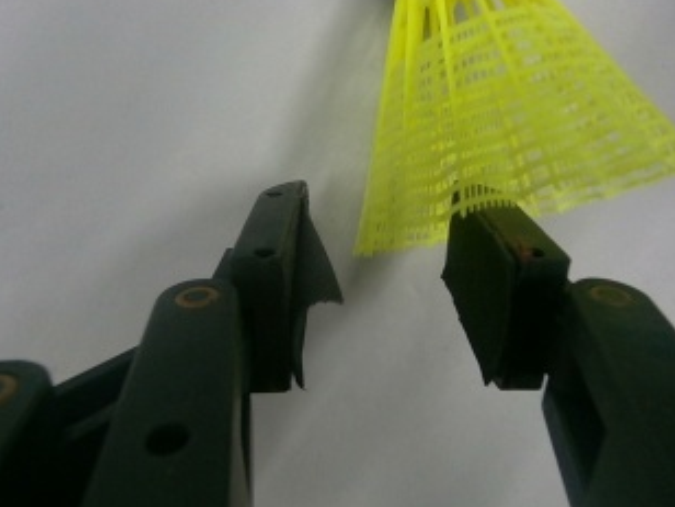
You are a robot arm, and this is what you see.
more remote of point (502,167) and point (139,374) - point (502,167)
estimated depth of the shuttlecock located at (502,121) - 3.6 inches
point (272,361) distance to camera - 3.2 inches
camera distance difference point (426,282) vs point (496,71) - 1.4 inches
